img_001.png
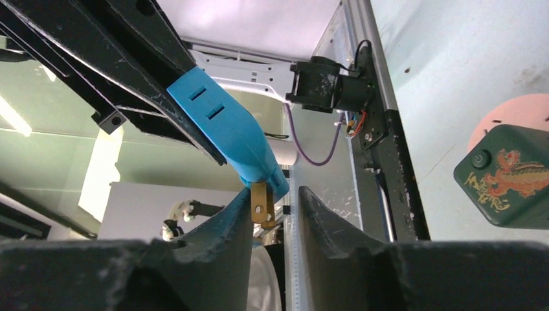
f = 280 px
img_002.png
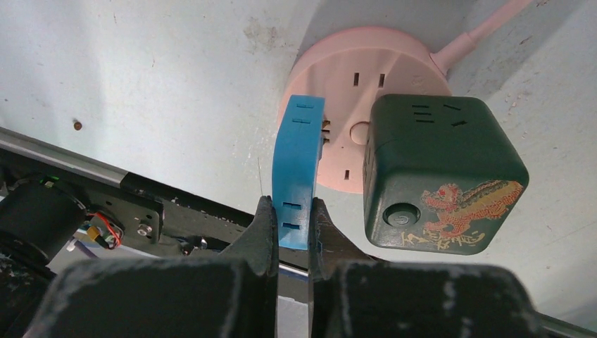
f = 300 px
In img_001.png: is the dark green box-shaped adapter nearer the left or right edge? right
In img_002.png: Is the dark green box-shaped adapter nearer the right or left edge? right
